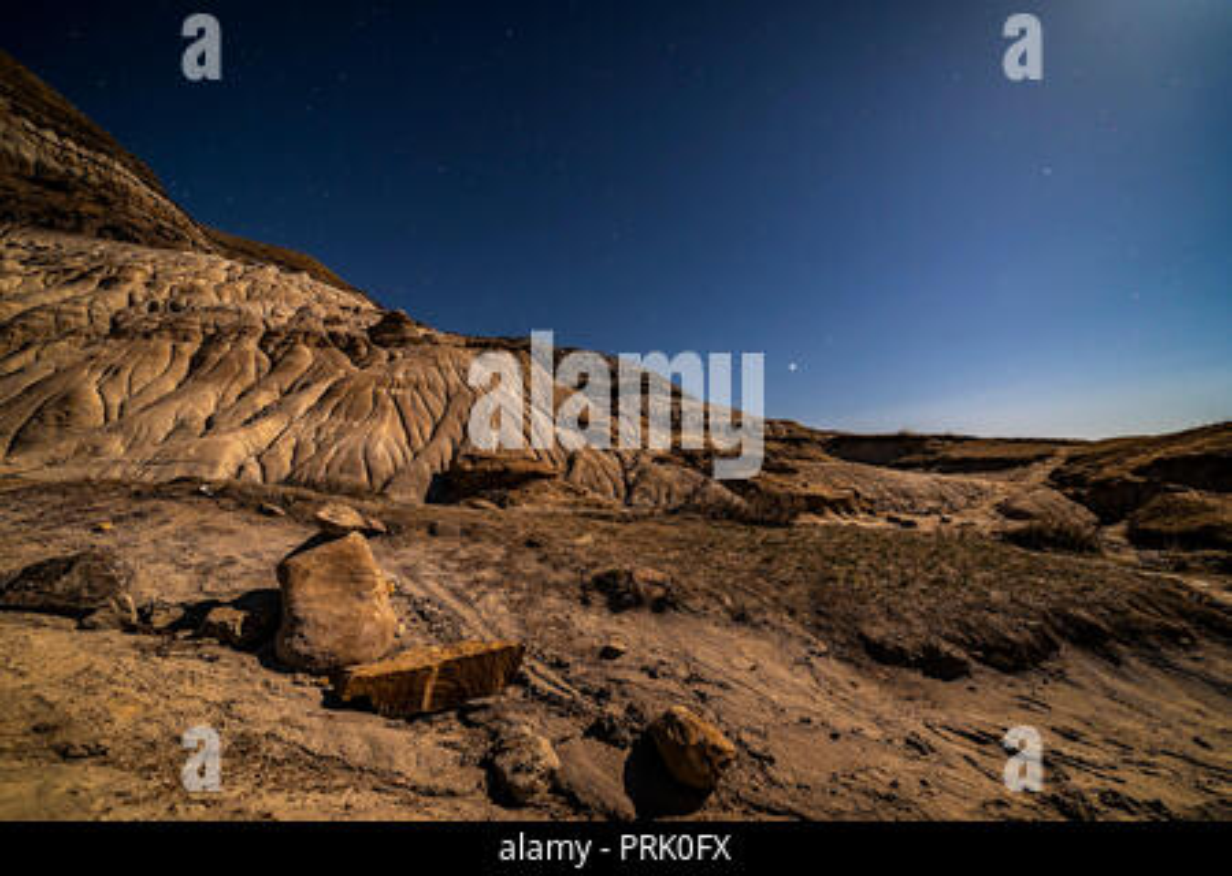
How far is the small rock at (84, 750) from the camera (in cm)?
299.8
